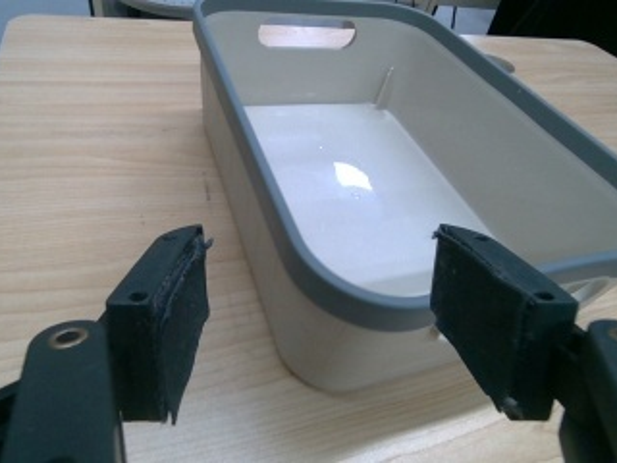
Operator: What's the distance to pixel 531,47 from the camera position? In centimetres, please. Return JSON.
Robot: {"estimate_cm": 61.6}
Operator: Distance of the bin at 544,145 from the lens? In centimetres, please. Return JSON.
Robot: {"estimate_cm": 26.4}
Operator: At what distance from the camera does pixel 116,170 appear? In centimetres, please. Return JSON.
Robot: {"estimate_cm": 27.3}
